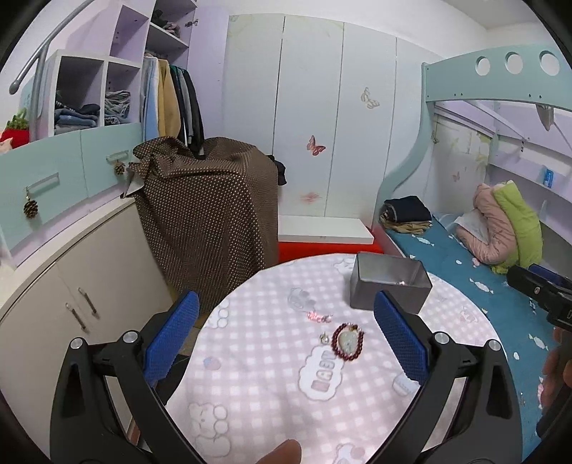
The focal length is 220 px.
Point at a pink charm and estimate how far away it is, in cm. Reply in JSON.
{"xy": [312, 314], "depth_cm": 35.2}
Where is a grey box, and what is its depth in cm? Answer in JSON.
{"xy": [404, 277], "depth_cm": 41.7}
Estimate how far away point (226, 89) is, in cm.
117.0
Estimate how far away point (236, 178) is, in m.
0.690
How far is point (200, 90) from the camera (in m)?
1.104
